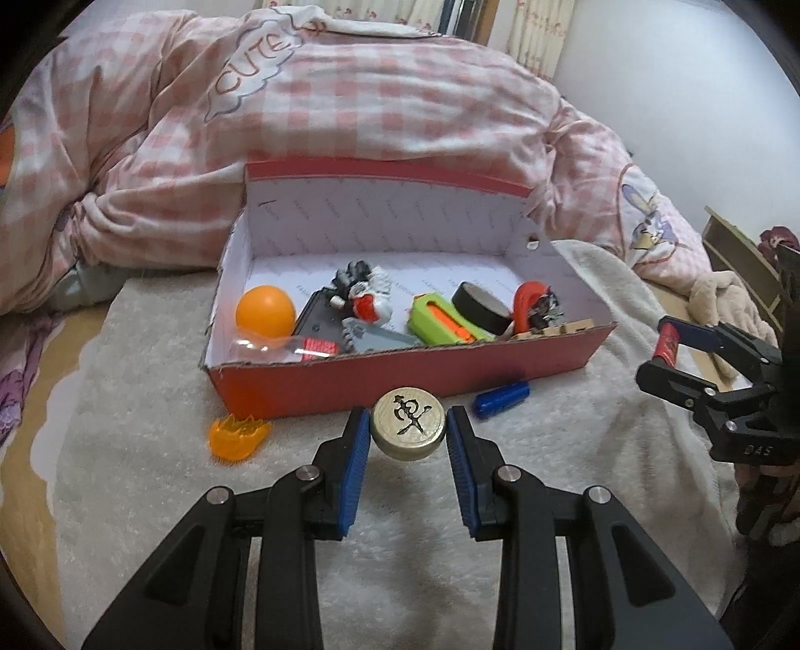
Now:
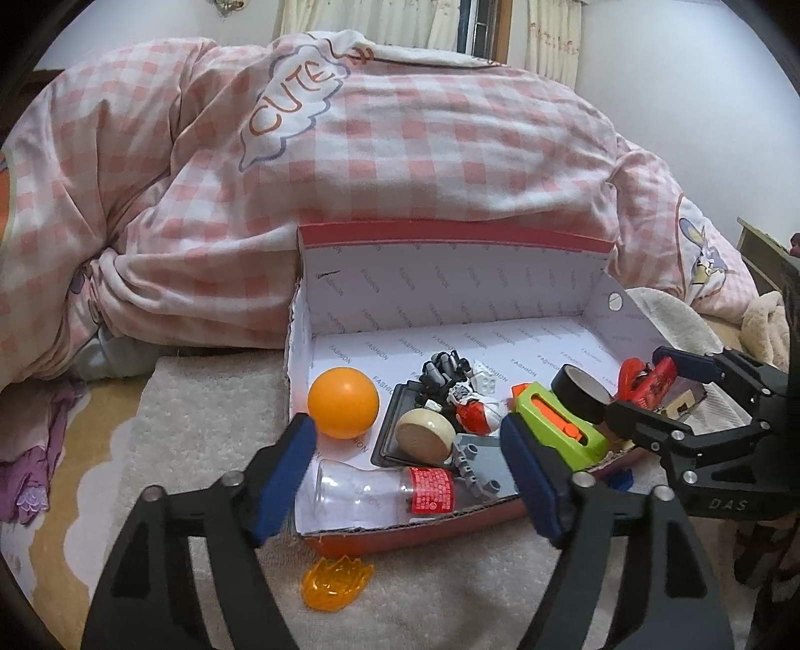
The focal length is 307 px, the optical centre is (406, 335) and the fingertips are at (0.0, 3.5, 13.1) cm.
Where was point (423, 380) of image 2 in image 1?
[334, 283]
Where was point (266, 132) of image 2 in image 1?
[227, 92]
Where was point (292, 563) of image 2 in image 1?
[208, 424]
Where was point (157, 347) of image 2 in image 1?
[126, 270]
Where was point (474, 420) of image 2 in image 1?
[365, 309]
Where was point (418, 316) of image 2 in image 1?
[342, 242]
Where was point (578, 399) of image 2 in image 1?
[476, 311]
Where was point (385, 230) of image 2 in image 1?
[314, 167]
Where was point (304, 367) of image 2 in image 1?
[241, 273]
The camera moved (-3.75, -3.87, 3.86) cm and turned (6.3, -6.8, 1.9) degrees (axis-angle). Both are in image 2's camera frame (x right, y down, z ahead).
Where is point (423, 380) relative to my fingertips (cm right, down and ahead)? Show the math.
Same point in image 1: (334, 283)
Lens distortion: small
Corrected for the turn = (334, 283) rotated by (-6.3, 6.8, -1.9) degrees = (371, 320)
Parallax in y = 320 - 380 = -60 px
Pixels from centre = 320 - 335 = -15 px
Depth = (focal length * move down - pixels from centre * move ahead) / parallax = (307 * (-3.87) - (-15) * 3.86) / (-60) = (-1188.09 - (-57.9)) / (-60) = -1130.19 / (-60) = 18.8 cm
Right of the camera = (x - centre x) * depth / focal length = (423 - 406) * 18.8 / 307 = 1.0 cm
Down from the camera = (y - centre y) * depth / focal length = (380 - 335) * 18.8 / 307 = 2.8 cm
Offset = (right, down, depth) - fingertips = (1.0, 2.8, 18.8) - (0.0, 3.5, 13.1) = (1.0, -0.7, 5.7) cm
Between the fingers? no
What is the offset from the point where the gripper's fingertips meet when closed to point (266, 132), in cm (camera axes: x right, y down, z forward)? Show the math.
Same point in image 1: (227, 92)
Lens distortion: too large to triangulate
Depth by eye ≈ 15.3 cm
Right of the camera ≈ -9.2 cm
Down from the camera ≈ -13.3 cm
Offset = (right, down, depth) - fingertips = (-9.2, -13.3, 15.3) - (0.0, 3.5, 13.1) = (-9.2, -16.8, 2.2) cm
Between the fingers? no
